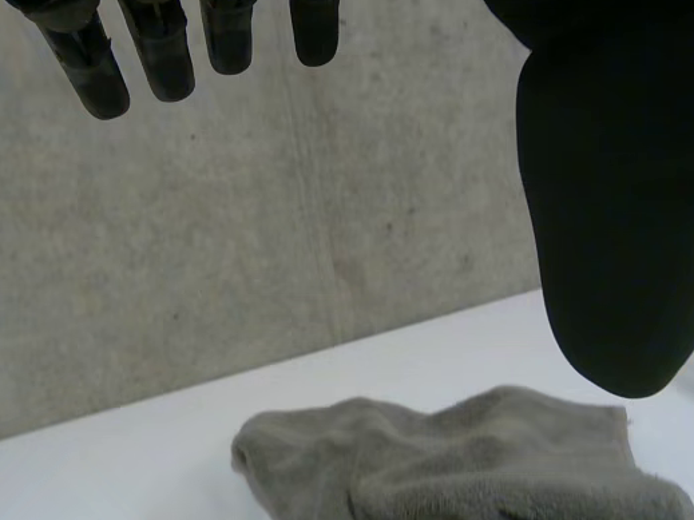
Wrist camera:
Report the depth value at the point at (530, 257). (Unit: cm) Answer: About 82.0 centimeters from the camera.
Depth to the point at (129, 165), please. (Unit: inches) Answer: Estimated at 24.4 inches.
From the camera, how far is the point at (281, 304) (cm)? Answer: That's 71.2 centimeters.
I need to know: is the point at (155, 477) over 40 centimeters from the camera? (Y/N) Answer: Y
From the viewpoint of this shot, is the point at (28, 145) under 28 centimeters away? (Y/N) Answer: N
